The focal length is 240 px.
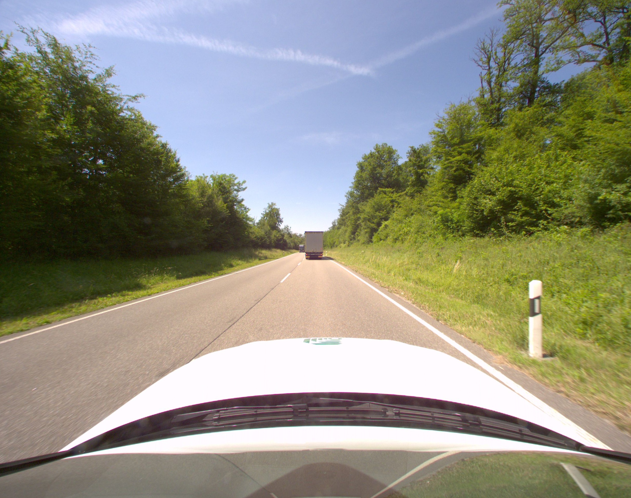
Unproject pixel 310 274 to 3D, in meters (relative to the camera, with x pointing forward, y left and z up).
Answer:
(14.58, 0.32, -1.53)

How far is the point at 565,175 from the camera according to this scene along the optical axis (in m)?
11.4

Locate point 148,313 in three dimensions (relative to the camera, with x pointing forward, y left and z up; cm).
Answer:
(608, 420, -161)

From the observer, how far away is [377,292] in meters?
8.11

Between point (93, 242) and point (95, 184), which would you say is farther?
point (93, 242)

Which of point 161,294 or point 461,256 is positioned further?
point 461,256

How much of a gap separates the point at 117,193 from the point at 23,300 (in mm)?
11362

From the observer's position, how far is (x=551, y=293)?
19.1 ft

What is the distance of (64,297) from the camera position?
7.79 m

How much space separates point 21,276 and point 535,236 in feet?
68.5

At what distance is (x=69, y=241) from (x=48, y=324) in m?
11.1

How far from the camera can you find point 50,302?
23.9ft

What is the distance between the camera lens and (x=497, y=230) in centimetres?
1332

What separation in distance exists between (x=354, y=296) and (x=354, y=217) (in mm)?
60707

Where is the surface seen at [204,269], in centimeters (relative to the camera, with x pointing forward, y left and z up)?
(1690, 779, -146)

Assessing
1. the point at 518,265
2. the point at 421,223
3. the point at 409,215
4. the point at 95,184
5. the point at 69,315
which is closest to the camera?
the point at 69,315

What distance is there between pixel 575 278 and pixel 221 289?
11.1 meters

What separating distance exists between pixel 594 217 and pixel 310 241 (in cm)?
2656

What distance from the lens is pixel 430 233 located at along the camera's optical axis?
2092 centimetres

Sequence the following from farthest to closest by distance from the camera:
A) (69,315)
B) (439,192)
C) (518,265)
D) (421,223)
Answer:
(421,223), (439,192), (518,265), (69,315)

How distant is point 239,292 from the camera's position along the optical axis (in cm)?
873

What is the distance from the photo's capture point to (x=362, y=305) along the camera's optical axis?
6.42 metres

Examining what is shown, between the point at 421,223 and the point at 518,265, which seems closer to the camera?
the point at 518,265
